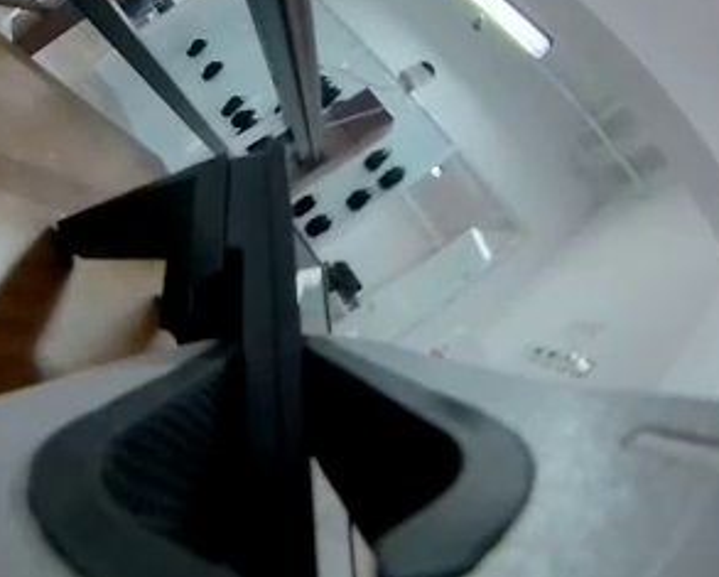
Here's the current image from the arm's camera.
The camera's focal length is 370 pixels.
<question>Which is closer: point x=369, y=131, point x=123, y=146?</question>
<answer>Point x=123, y=146.</answer>
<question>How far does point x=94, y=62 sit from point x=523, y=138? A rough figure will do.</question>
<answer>447 centimetres.</answer>
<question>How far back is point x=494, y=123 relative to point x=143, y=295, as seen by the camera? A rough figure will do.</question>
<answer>313 centimetres.</answer>
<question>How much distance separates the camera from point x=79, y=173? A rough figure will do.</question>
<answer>18 centimetres.</answer>
